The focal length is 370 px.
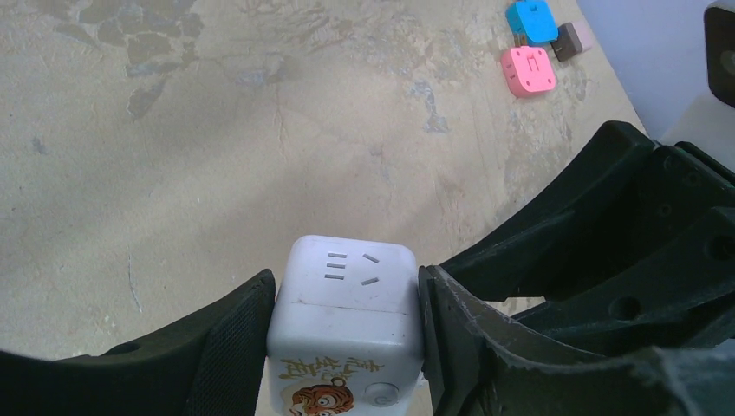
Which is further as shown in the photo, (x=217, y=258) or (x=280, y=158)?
(x=280, y=158)

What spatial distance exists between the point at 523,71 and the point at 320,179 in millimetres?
276

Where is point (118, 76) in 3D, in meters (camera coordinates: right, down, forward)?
(-0.169, -0.089, 0.243)

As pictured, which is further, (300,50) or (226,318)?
(300,50)

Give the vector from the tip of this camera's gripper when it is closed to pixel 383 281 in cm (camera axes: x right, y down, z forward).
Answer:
(1.2, 0.3, -0.6)

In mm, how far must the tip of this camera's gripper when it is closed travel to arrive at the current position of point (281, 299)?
30

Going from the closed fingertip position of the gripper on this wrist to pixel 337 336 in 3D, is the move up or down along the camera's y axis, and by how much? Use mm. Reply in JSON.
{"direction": "down", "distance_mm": 19}

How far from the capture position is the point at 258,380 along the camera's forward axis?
0.403ft

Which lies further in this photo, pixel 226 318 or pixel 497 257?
pixel 497 257

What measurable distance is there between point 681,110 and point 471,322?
0.658 m

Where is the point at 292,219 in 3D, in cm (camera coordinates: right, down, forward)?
(-6.1, 0.6, 28.0)

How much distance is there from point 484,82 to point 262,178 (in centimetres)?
27.0

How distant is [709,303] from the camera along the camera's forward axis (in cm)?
11.9

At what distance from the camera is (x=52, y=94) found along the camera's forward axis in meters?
0.225

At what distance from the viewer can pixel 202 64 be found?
270 mm

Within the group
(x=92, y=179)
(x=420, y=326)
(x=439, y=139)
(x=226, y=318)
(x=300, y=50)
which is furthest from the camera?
(x=439, y=139)

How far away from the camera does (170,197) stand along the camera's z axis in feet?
0.804

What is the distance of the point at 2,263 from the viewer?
201mm

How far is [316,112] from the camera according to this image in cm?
30.6

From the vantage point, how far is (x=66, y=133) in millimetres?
225

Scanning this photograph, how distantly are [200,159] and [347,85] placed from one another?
139mm

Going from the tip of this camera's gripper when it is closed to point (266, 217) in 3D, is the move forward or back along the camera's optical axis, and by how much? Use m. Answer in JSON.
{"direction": "forward", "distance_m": 0.123}

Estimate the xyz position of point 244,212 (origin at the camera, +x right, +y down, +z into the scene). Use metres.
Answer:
(-0.092, 0.001, 0.265)

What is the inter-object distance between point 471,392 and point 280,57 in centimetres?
28.5

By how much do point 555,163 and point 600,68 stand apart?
204 millimetres

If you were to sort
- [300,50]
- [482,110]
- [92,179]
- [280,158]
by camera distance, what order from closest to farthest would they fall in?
[92,179], [280,158], [300,50], [482,110]

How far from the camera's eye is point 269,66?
0.294m
